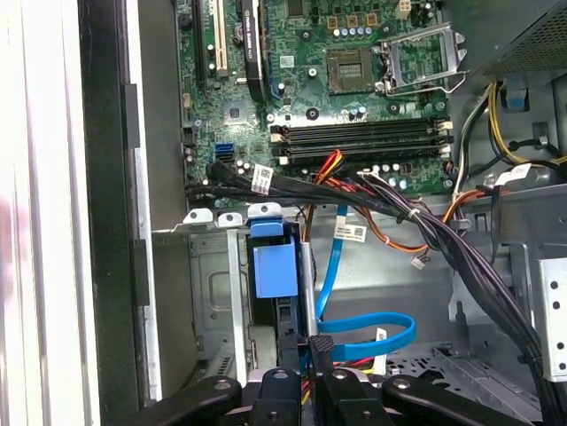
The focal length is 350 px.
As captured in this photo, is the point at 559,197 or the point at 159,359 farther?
the point at 559,197

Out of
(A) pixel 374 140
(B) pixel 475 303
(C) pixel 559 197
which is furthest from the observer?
(A) pixel 374 140

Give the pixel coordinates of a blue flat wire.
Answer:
(364, 319)

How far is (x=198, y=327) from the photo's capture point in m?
0.327

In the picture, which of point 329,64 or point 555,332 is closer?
point 555,332

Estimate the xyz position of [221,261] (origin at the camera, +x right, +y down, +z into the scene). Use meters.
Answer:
(-0.057, 0.042, 0.331)

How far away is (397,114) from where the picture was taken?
1.057 feet

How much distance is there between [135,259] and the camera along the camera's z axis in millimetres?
167

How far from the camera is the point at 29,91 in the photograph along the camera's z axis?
345 millimetres

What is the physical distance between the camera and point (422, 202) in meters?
0.296

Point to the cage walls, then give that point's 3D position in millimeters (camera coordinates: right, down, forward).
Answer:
(213,294), at (-63, 72, 330)

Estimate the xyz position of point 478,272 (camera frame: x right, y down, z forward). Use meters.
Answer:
(0.125, 0.035, 0.221)

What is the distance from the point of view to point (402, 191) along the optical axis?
0.318 m

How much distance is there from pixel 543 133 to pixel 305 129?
0.748ft

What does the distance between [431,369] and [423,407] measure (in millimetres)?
232

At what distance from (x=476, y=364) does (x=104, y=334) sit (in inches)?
11.38

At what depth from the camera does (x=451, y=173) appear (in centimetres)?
31.4

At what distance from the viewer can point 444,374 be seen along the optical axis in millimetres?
284

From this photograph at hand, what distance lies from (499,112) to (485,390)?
24.7 cm
